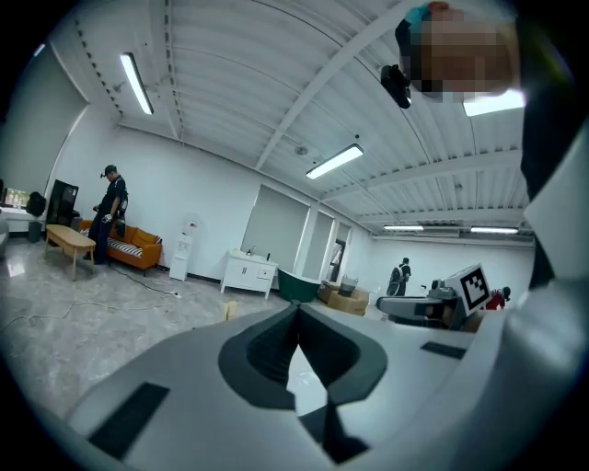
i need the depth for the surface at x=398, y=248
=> 416.2 centimeters
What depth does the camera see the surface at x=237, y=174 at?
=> 290.1 centimeters
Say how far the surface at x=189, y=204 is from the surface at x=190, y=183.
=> 45.6 centimeters
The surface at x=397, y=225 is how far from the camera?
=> 351.1 centimeters
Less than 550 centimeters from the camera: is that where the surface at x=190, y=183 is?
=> Yes
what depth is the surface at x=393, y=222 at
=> 370.7 centimeters
